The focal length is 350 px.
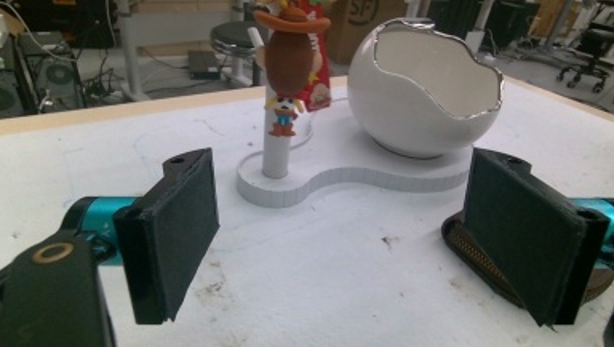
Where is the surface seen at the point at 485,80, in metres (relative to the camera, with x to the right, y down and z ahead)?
(0.167, -0.087, 0.320)

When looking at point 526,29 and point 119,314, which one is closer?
point 119,314

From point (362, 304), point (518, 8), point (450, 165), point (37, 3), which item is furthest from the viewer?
point (518, 8)

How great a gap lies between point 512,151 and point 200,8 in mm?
1717

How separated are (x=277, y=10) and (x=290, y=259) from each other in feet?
0.484

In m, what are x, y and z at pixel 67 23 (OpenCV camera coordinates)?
(-1.424, -0.896, 2.045)

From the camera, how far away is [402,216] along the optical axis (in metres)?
0.264

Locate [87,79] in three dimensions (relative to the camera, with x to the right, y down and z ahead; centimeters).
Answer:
(-112.4, -48.3, 176.2)

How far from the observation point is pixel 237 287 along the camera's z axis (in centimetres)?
19.6

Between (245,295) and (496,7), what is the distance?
395.6 centimetres

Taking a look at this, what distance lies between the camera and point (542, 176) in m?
0.341

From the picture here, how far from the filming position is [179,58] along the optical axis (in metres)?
2.197

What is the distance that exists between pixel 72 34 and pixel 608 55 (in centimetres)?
438.9

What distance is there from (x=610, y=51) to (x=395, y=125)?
13.602 feet

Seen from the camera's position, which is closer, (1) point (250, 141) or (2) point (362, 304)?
(2) point (362, 304)

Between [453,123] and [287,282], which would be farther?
[453,123]

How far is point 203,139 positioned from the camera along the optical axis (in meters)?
0.320

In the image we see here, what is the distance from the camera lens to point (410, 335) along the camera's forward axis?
185 millimetres

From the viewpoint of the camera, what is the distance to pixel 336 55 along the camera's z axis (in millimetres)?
2563

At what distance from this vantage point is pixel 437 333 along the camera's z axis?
0.615 ft

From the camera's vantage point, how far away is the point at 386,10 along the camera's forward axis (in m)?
2.428

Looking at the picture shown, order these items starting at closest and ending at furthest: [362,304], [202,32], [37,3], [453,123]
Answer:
[362,304], [453,123], [202,32], [37,3]

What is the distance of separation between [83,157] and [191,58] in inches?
80.11
